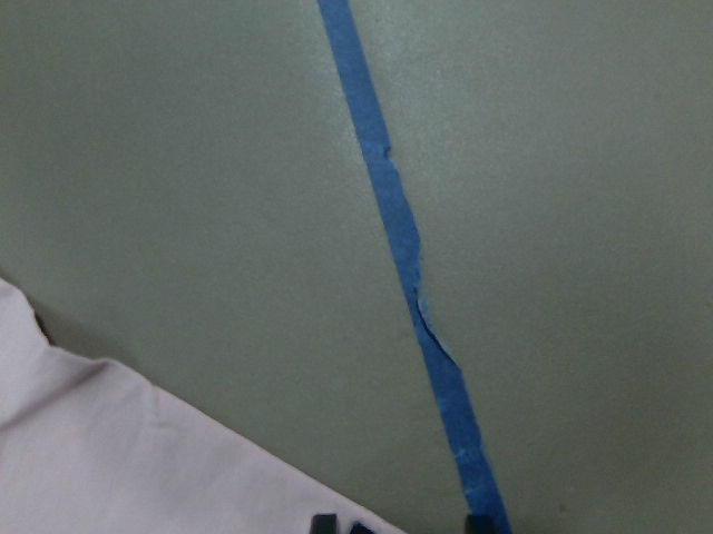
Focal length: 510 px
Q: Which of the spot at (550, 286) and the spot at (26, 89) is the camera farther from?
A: The spot at (26, 89) is farther.
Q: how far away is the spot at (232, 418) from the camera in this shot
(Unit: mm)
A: Around 163 mm.
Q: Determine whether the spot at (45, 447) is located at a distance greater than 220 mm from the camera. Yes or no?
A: no
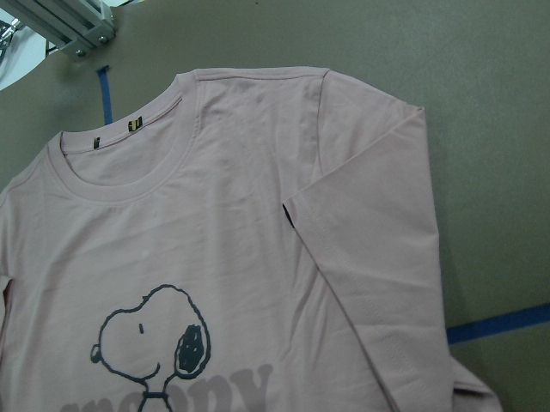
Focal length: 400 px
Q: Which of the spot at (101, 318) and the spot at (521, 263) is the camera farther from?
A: The spot at (101, 318) is farther.
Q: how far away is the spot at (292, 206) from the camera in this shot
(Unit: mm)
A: Around 309 mm.
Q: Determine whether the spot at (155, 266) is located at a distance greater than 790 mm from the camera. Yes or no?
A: no
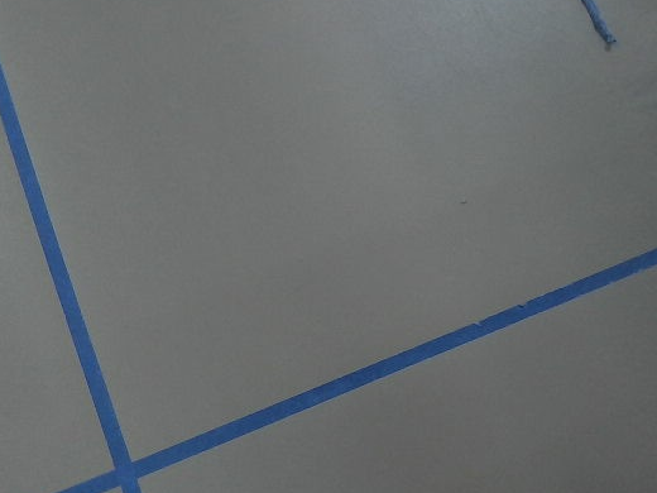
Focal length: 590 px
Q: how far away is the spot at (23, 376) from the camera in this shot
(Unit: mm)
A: Around 358 mm.
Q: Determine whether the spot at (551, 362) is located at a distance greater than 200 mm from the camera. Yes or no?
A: yes
